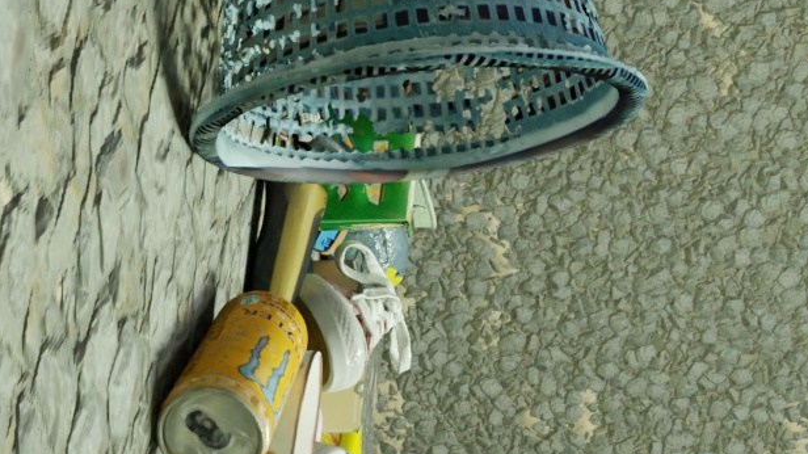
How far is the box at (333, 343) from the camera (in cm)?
114.4
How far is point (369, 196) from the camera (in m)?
0.874
